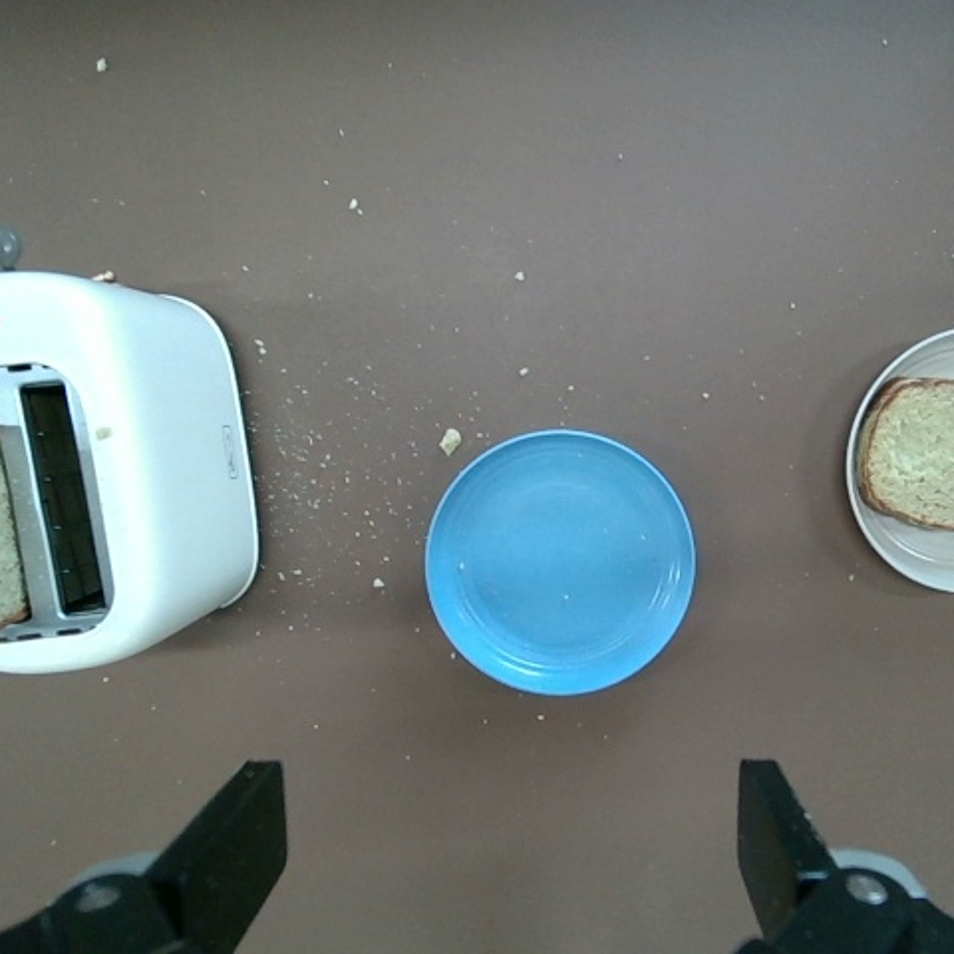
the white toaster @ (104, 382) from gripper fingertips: 36 centimetres
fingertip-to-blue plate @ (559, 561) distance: 42 centimetres
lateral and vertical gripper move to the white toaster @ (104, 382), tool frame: left: 24 centimetres, up: 10 centimetres
